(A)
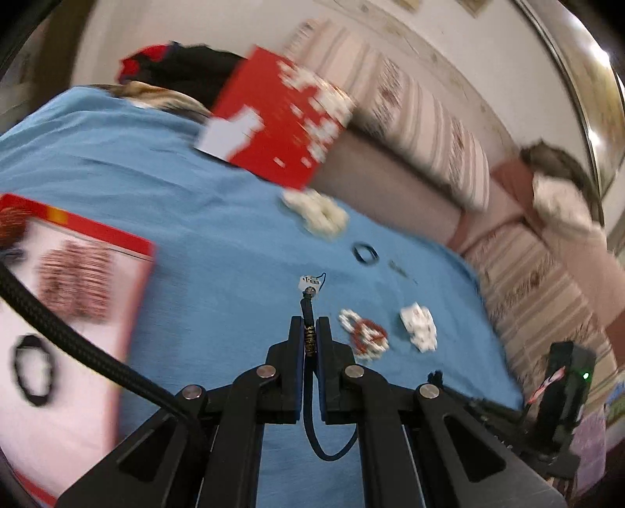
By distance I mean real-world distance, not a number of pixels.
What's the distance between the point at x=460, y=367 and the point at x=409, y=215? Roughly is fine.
Approx. 17 in.

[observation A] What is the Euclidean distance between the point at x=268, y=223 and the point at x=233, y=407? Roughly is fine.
Approx. 13 in.

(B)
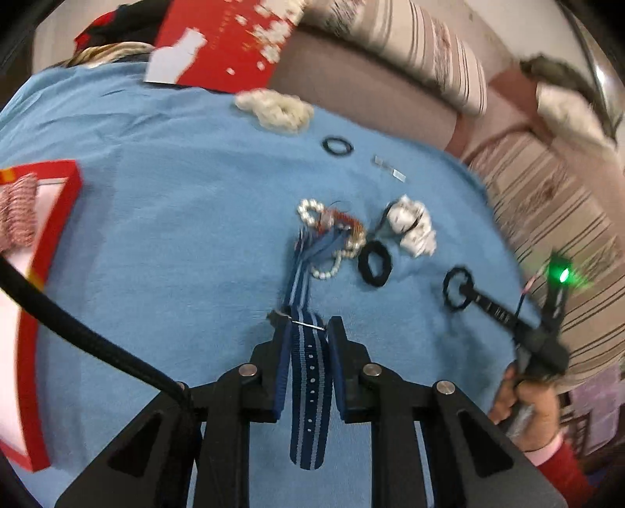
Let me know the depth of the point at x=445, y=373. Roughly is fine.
Approx. 9 in.

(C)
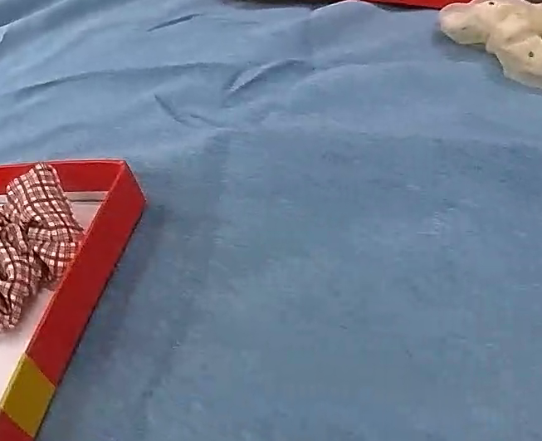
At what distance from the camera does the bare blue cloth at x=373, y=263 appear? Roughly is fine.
Approx. 9 in.

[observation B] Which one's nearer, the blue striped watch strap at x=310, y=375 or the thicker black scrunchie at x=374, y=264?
The blue striped watch strap.

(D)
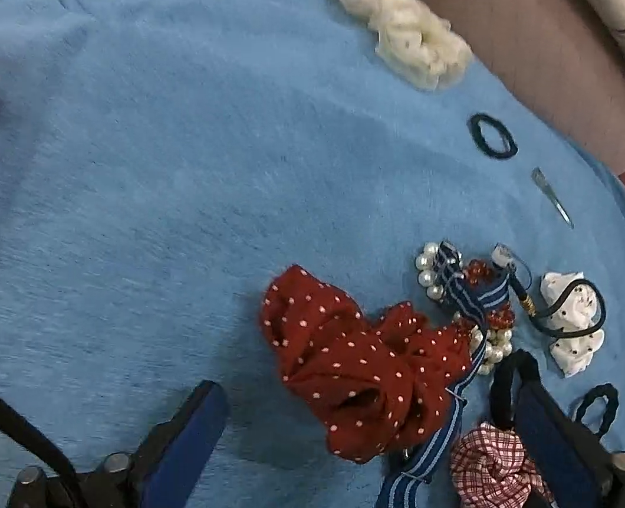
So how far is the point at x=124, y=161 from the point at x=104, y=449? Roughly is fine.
Approx. 4 in.

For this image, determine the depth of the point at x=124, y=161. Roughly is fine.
Approx. 5 in.

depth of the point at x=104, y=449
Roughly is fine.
Approx. 4 in.

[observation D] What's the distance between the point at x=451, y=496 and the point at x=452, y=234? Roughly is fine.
Approx. 6 in.

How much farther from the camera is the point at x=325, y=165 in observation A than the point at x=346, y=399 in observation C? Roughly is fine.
14 in.

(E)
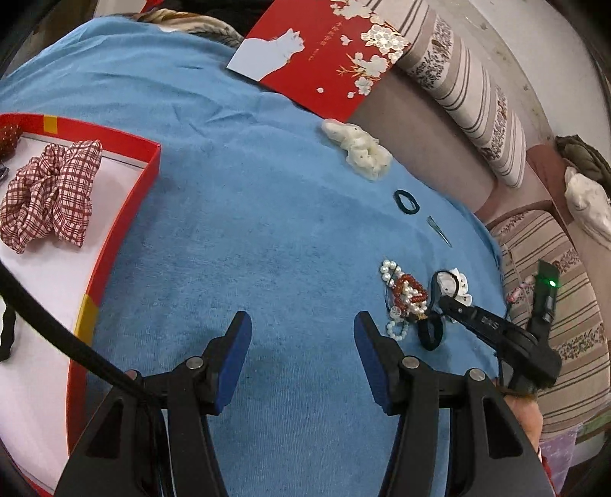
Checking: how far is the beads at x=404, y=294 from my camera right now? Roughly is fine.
Approx. 10 in.

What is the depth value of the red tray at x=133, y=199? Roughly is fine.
Approx. 5 in.

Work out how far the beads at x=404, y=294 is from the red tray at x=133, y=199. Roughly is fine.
Approx. 11 in.

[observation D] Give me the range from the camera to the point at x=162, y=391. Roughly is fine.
Approx. 4 in.

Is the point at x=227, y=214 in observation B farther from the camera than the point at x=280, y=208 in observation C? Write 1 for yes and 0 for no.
0

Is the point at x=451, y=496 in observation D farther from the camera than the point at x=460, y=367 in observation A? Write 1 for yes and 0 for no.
0

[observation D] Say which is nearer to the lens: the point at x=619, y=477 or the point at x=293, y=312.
The point at x=619, y=477.

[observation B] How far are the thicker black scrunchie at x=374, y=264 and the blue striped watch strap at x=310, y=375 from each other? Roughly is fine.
Approx. 7 in.

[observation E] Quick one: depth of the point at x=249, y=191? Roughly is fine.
Approx. 8 in.

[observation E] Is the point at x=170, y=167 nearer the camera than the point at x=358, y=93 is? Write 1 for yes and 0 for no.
1

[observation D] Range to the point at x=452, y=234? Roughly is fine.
Approx. 8 in.

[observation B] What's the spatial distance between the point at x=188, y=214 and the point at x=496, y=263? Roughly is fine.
Approx. 22 in.

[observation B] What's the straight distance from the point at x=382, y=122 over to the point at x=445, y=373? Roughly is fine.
Approx. 22 in.

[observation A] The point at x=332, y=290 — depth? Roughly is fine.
Approx. 13 in.

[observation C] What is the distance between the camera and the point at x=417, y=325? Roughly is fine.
Approx. 8 in.

